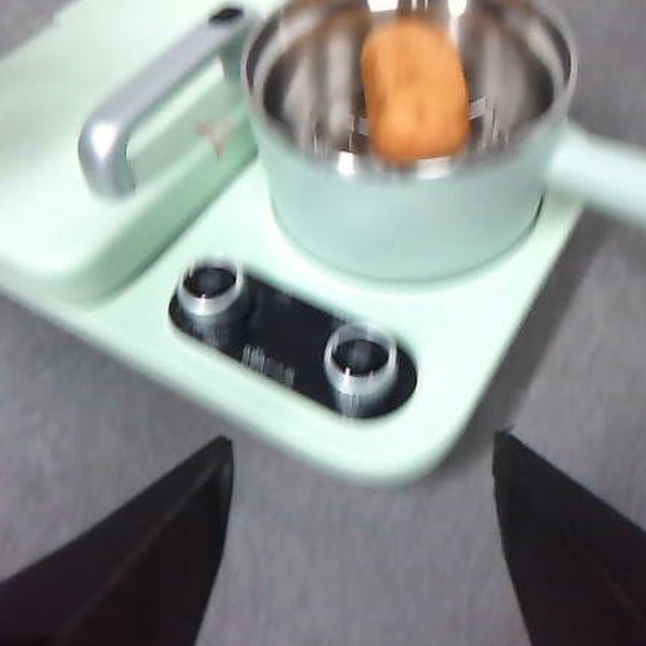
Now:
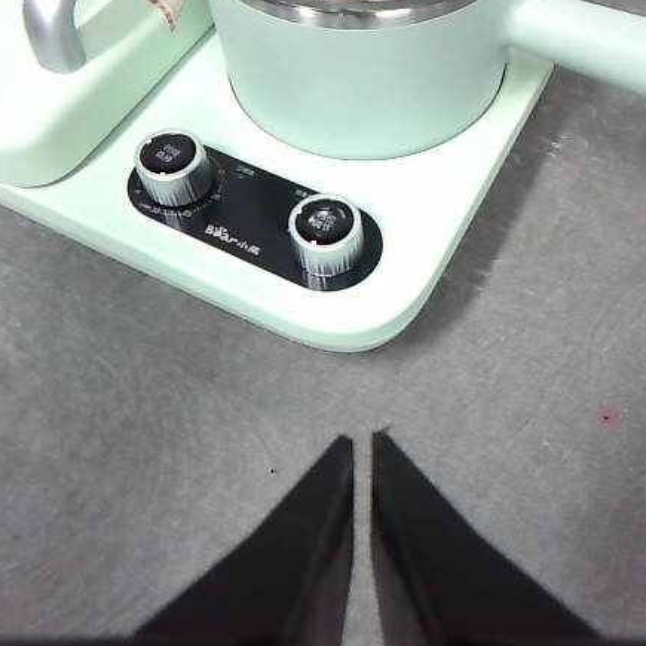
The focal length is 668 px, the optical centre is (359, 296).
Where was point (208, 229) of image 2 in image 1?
[245, 348]
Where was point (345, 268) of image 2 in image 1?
[379, 400]
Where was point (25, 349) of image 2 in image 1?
[60, 457]
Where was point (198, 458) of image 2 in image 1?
[223, 584]
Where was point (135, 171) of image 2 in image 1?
[176, 292]
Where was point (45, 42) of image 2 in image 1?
[97, 175]
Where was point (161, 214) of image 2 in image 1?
[199, 331]
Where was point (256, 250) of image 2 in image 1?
[291, 372]
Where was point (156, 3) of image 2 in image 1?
[204, 134]
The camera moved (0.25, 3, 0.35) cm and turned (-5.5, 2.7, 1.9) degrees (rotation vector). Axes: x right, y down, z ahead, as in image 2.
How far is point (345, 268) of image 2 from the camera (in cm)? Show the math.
In image 1: (379, 400)
Lens distortion: small
With the camera's turn undone = (379, 400) rotated by (5.5, -2.7, -1.9) degrees = (350, 335)
Shift in y = 335 - 268 = 67 px
Pixels from centre = 335 - 296 = 39 px
Depth = (focal length × move down - pixels from centre × move ahead) / shift = (668 × 3 - 39 × 0.35) / 67 = (2004 - 13.65) / 67 = 1990.35 / 67 = 29.7 cm
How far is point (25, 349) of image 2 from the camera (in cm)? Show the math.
In image 1: (60, 457)
Lens distortion: small
With the camera's turn undone = (60, 457) rotated by (5.5, -2.7, -1.9) degrees = (32, 404)
Shift in y = 404 - 349 = 55 px
Pixels from centre = 404 - 296 = 108 px
Depth = (focal length × move down - pixels from centre × move ahead) / shift = (668 × 3 - 108 × 0.35) / 55 = (2004 - 37.8) / 55 = 1966.2 / 55 = 35.7 cm
